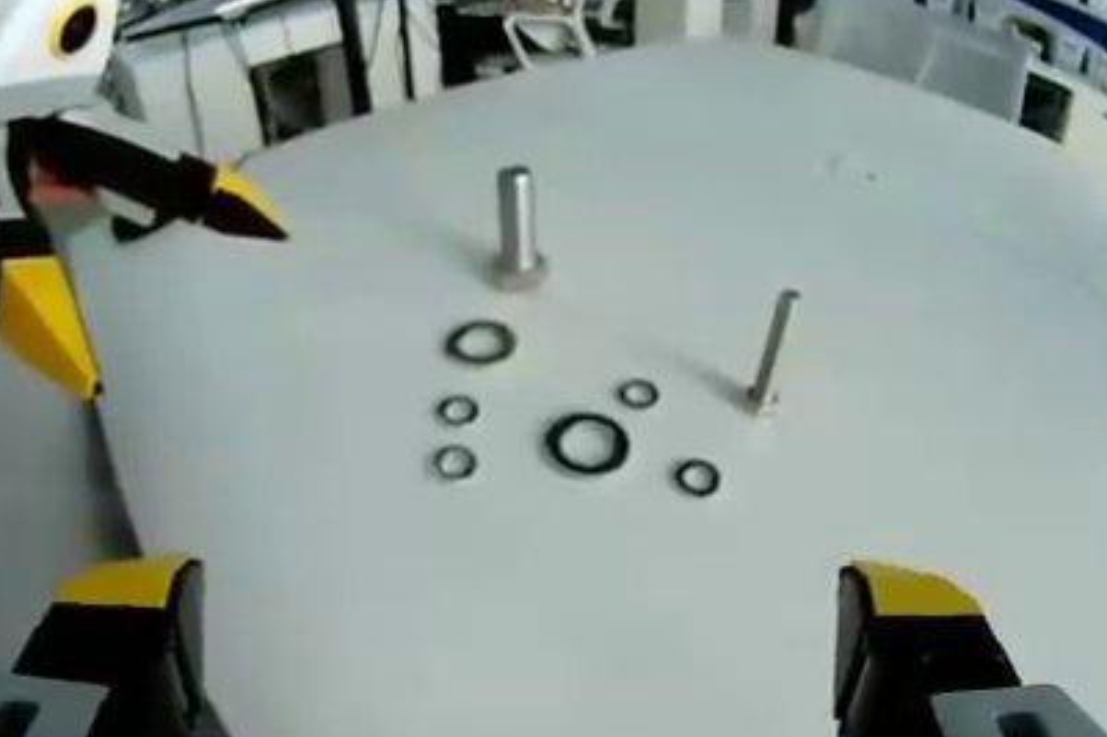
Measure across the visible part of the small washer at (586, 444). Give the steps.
Physical size ≈ 3.4 cm
Edge pixels: (545, 444), (628, 444)
Size in pixels = 628 - 545 = 83 px
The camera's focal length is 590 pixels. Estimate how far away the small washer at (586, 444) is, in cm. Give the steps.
Depth = focal length * physical size / size in pixels = 590 * 3.4 / 83 = 24.2 cm
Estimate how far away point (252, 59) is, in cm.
182.6
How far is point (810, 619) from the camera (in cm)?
15.8
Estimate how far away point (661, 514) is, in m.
0.20
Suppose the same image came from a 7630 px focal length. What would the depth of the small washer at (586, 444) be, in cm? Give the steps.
Depth = focal length * physical size / size in pixels = 7630 * 3.4 / 83 = 312.6 cm
